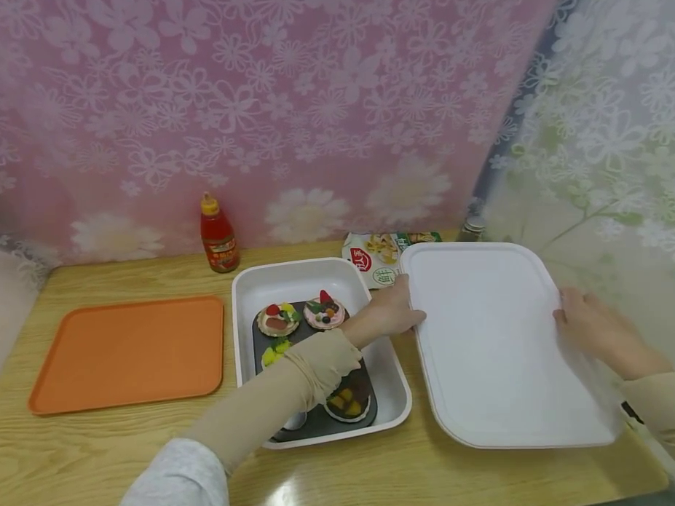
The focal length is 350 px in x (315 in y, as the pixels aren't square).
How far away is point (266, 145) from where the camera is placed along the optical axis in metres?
0.58

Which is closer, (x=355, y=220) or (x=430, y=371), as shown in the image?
(x=430, y=371)

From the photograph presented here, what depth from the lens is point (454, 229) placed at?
3.021 feet

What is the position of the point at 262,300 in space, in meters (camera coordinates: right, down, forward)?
(-0.150, 0.105, 0.687)

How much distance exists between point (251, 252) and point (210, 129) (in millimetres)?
339

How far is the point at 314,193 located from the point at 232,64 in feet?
0.98

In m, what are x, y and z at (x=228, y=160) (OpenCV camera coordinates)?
(-0.187, -0.177, 0.586)

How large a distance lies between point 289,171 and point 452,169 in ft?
1.13

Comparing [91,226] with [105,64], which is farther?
[91,226]

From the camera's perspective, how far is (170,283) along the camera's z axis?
72.4cm

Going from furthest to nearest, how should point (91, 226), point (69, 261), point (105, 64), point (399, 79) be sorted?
1. point (69, 261)
2. point (91, 226)
3. point (399, 79)
4. point (105, 64)

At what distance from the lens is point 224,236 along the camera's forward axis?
0.68 m

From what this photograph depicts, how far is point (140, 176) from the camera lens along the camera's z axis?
0.57 metres

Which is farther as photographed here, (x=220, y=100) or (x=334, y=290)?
(x=334, y=290)

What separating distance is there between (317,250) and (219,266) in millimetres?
229

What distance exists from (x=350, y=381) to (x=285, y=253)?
38.7cm

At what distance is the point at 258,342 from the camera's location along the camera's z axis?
60.4cm

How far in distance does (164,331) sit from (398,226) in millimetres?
572

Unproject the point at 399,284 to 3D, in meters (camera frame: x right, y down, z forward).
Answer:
(0.089, 0.050, 0.519)

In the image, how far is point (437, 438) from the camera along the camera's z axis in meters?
0.54

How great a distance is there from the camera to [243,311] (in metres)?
0.66

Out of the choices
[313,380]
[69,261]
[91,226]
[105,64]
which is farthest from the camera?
[69,261]

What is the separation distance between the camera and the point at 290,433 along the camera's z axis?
50.5 centimetres
